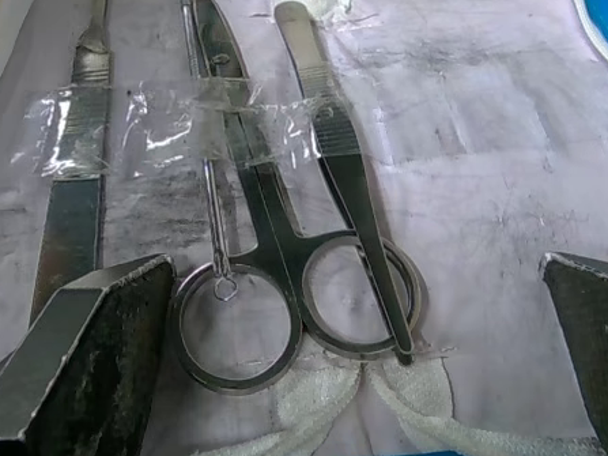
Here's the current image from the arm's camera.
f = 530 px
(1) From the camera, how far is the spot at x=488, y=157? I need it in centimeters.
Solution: Close to 11.8 cm.
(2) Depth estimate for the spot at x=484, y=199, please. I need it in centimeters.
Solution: Approximately 11.2 cm.
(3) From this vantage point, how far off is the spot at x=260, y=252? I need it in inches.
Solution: 4.1 in.
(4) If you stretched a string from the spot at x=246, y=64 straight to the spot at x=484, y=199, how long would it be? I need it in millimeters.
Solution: Estimated: 68 mm.
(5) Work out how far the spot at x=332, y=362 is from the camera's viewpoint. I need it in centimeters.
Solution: Depth: 9.1 cm.
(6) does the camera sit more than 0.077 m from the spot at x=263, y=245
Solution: Yes
